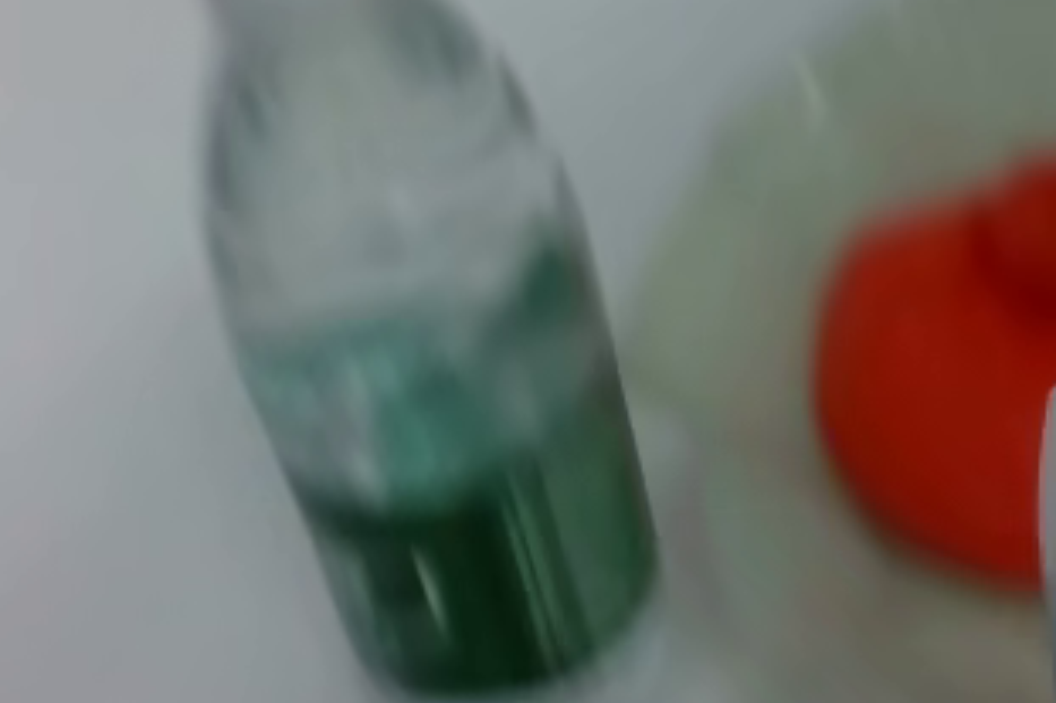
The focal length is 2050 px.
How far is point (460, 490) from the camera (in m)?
0.324
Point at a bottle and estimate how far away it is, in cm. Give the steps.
Position in the image: (405, 273)
Edges: (219, 287), (564, 184)
Apparent span = sqrt((564 - 219)^2 + (287 - 184)^2) = 360 px
Physical span: about 5.5 cm
Depth = focal length * physical span / apparent span = 2050 * 5.5 / 360 = 31.3 cm
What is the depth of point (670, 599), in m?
0.409
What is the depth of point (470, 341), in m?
0.311
